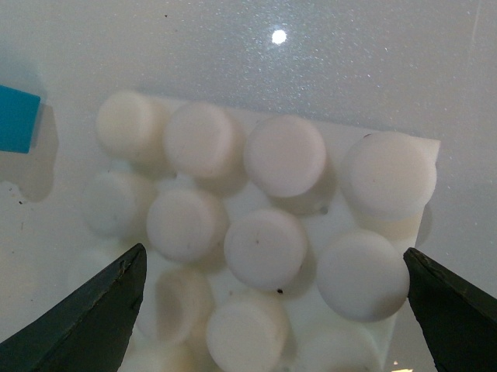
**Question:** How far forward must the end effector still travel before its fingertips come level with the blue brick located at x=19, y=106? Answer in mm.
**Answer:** 79 mm.

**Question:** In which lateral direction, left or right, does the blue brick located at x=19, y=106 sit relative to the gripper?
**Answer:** Left.

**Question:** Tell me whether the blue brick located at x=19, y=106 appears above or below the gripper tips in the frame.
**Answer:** Above.

